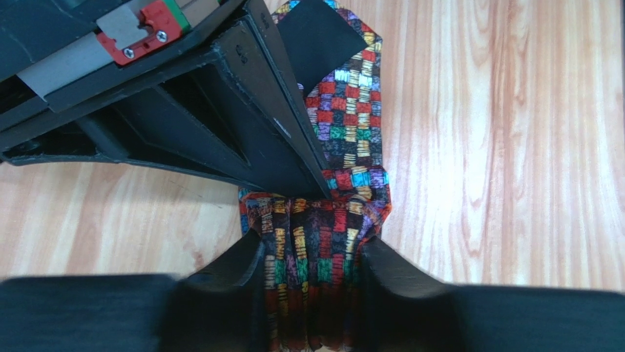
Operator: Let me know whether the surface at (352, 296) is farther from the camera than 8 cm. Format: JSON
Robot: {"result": true}
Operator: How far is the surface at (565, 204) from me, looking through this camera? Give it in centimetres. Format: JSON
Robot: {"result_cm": 15.7}
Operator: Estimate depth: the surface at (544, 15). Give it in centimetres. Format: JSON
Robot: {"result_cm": 17.6}
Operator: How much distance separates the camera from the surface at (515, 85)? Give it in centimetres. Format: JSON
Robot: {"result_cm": 16.9}
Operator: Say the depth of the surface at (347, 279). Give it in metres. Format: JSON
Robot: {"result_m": 0.113}
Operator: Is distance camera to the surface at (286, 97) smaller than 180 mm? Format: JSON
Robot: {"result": true}
